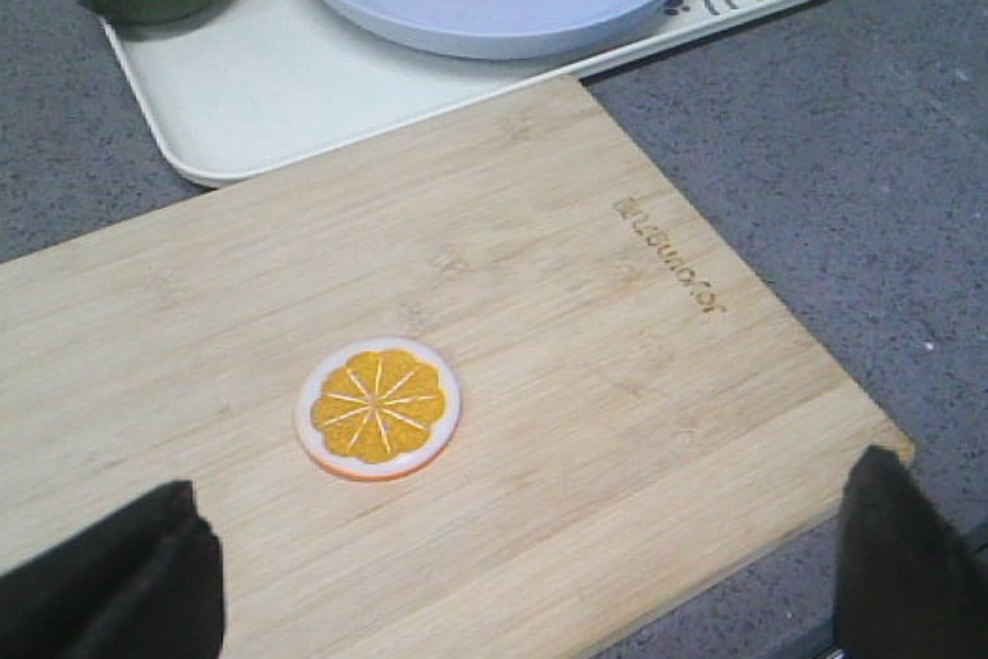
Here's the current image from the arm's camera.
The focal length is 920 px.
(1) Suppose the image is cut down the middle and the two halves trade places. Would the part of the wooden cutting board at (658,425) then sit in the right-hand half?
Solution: no
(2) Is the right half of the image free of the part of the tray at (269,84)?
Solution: yes
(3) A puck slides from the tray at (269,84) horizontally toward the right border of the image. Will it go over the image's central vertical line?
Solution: yes
